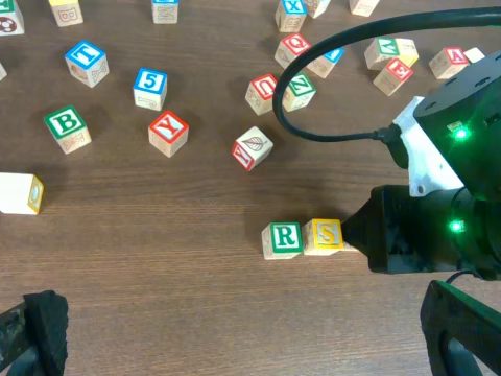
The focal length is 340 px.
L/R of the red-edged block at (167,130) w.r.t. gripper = left
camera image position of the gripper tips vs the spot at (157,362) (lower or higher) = higher
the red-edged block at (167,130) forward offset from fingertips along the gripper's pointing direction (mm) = 265
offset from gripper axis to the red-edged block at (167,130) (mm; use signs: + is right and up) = (-67, -26)
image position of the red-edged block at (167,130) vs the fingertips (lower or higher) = higher
